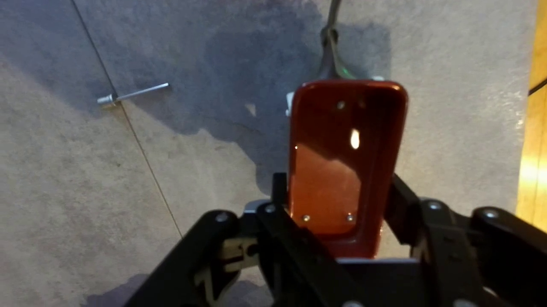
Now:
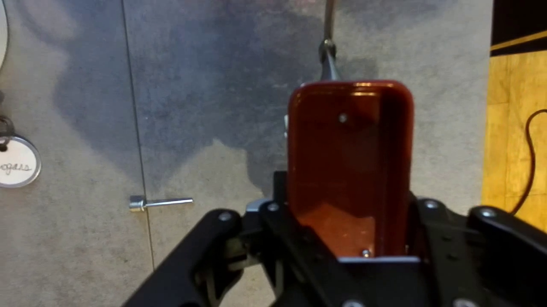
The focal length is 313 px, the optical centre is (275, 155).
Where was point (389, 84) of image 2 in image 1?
moved
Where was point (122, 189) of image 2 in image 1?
[84, 84]
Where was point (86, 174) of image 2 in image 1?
[39, 74]
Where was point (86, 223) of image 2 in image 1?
[61, 131]
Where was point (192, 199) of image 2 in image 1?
[168, 83]
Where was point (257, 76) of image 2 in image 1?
out of view
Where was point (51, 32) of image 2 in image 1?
out of view
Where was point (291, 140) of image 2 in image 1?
moved
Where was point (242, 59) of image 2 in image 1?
out of view
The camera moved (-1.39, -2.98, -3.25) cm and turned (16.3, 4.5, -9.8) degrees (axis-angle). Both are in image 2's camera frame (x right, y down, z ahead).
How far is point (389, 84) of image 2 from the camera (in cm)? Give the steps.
Match in image 1: it moved, so can't triangulate
Depth by eye ~ 13.1 cm
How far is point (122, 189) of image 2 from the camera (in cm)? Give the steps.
Match in image 1: (84, 84)
Lens distortion: small
Without the rotation = (84, 84) rotated by (-16.3, -4.5, 9.8) degrees = (65, 139)
Parallax in x = 65 - 122 = -57 px
Pixels from centre = 65 - 275 = -210 px
Depth = (focal length * move right - pixels from centre * move ahead) / parallax = (313 * (-1.39) - (-210) * (-3.25)) / (-57) = (-435.07 - 682.5) / (-57) = -1117.57 / (-57) = 19.6 cm
